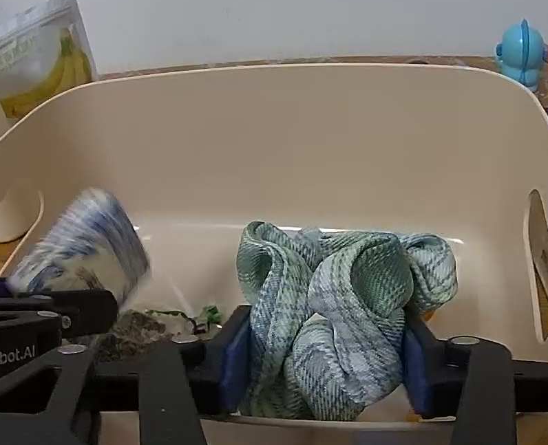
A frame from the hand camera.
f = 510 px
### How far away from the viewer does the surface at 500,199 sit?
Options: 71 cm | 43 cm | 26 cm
26 cm

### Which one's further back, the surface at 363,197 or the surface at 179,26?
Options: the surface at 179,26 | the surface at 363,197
the surface at 179,26

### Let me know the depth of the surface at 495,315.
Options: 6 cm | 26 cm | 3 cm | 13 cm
26 cm

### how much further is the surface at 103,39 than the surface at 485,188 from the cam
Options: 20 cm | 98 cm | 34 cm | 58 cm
34 cm

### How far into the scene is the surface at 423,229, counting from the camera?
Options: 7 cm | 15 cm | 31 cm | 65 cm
31 cm

